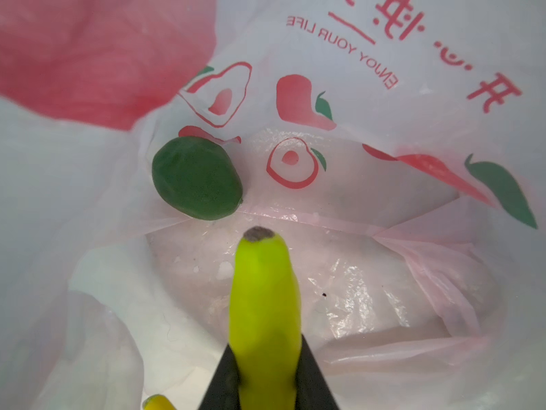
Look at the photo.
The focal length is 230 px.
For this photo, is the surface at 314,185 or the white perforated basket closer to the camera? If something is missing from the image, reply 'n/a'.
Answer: n/a
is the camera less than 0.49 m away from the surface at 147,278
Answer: Yes.
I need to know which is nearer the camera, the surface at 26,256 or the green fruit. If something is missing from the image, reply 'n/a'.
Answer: The green fruit.
